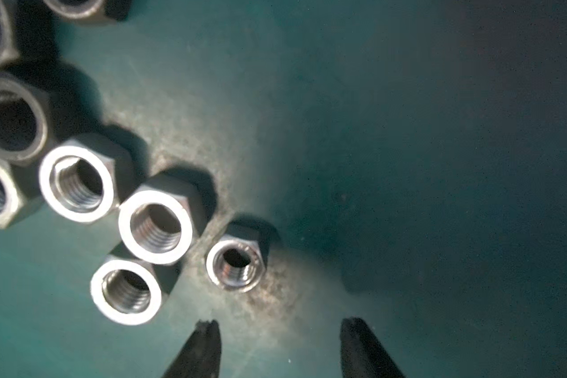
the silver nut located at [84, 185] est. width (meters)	0.028
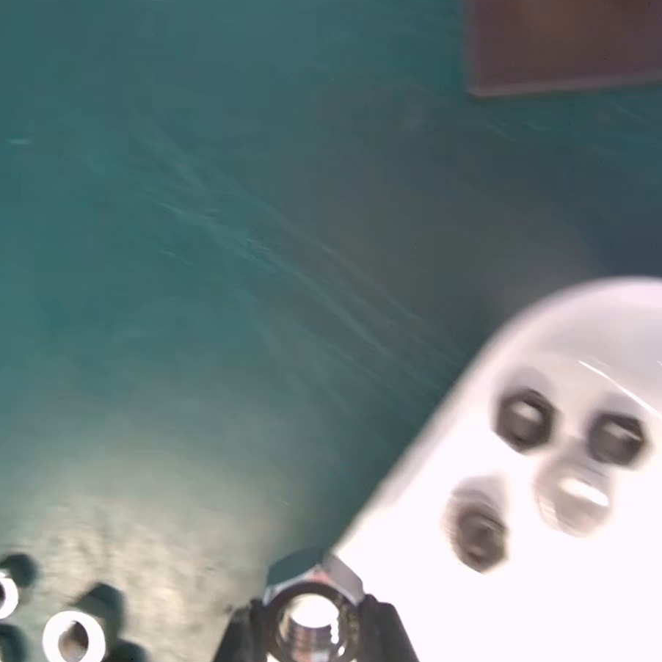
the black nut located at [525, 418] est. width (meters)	0.021
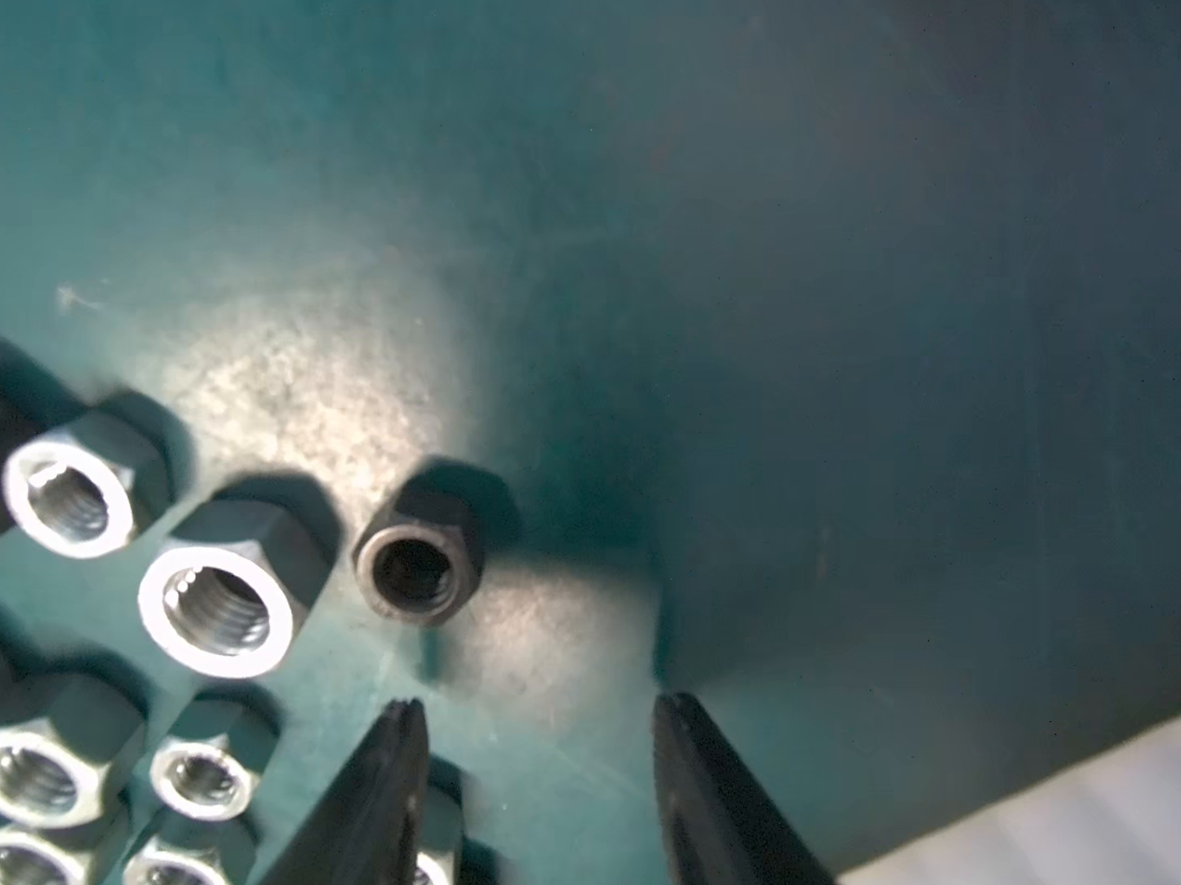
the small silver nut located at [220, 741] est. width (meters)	0.019
